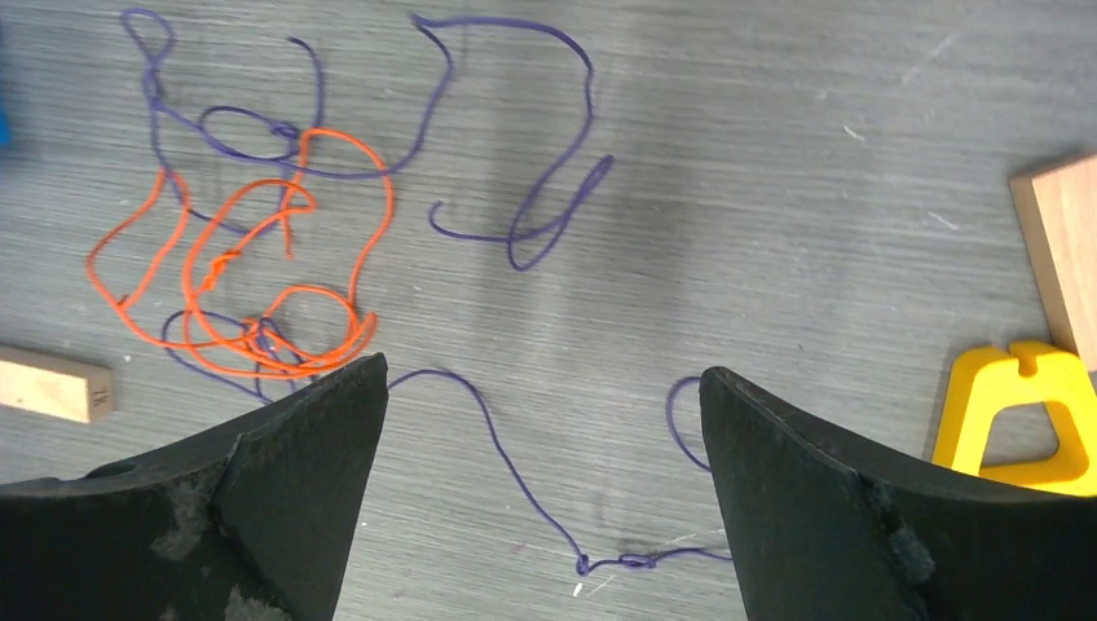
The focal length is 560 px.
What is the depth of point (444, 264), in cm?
24.2
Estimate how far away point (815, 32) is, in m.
0.201
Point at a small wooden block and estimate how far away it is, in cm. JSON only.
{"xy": [54, 387], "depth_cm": 27.2}
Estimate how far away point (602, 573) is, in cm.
26.7
